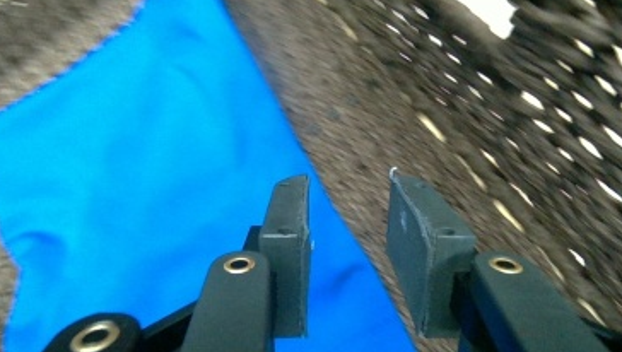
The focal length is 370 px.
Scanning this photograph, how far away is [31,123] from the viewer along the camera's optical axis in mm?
200

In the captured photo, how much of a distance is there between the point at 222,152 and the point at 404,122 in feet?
0.299

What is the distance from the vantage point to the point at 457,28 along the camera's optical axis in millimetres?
123

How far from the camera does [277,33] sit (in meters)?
0.202

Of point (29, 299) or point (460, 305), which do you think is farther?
point (29, 299)

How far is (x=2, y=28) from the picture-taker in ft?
0.748

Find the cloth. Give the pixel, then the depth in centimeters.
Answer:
(146, 178), 19.0 centimeters

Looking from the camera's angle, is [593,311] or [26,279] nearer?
[593,311]

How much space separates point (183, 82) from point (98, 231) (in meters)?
0.088

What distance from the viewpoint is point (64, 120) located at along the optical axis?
7.96 inches

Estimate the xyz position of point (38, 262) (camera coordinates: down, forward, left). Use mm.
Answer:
(45, 189, 141)

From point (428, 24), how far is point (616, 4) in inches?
2.72

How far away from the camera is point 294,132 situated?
0.625 feet

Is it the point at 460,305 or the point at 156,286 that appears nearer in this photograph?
the point at 460,305

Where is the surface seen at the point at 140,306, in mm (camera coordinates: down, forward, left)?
(64, 179, 83)

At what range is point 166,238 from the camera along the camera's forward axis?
18.3 centimetres

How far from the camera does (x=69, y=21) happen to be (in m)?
0.223

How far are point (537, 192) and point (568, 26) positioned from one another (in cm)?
9.1
